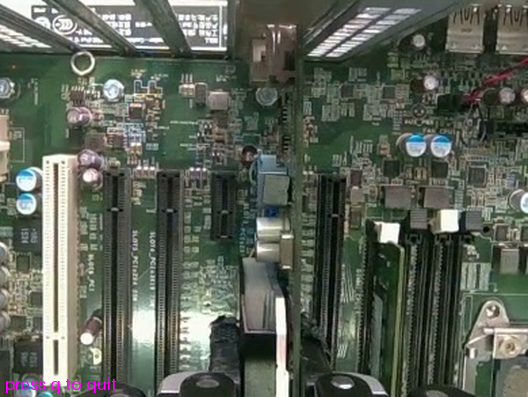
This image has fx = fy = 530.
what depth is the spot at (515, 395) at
22.4 cm
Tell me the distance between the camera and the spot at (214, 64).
20.0 cm
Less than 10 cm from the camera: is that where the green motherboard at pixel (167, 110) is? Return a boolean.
false
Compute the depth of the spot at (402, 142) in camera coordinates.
20.5 cm
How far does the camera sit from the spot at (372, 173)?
20.9 cm
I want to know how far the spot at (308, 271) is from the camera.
21.1 cm
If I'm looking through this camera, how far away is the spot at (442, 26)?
19.1 cm
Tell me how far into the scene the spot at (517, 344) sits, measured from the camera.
21.9 cm
